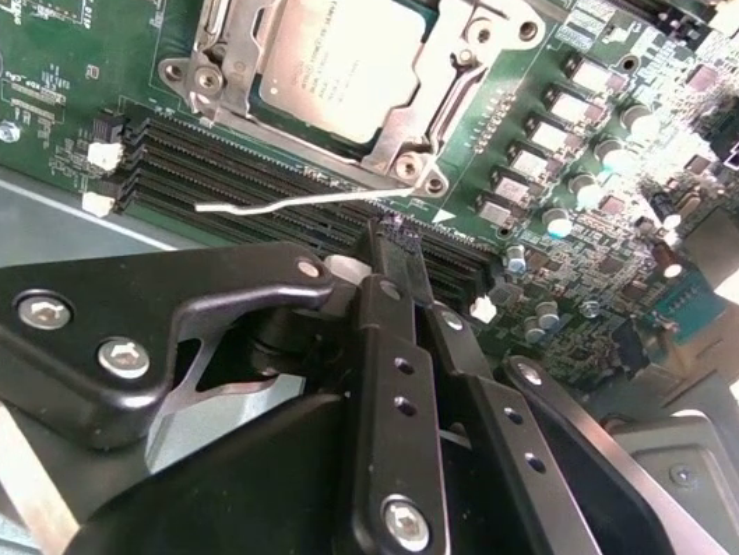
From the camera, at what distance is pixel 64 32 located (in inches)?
6.69

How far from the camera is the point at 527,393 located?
110mm

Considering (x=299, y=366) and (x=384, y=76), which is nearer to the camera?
(x=299, y=366)

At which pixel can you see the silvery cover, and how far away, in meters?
[457,31], 0.156 meters

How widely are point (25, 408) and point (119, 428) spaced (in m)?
0.012

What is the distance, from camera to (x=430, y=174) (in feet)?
0.624

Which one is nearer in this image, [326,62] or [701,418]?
[326,62]

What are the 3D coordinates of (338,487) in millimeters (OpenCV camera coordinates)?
(-4, 27, 71)

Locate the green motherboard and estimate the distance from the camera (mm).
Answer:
(24, 122), 190 mm

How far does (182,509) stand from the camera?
0.059 metres

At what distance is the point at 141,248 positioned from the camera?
0.679 feet

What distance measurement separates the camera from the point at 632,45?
0.535ft

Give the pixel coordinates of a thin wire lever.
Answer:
[291,204]

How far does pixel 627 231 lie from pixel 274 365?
0.148m

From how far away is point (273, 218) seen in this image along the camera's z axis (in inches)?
8.12

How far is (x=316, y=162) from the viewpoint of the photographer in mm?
190

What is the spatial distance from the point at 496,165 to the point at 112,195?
132mm

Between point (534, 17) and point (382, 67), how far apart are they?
4.5cm

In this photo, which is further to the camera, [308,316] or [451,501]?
[308,316]

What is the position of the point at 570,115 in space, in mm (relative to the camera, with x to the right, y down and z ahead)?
(61, -49, 170)
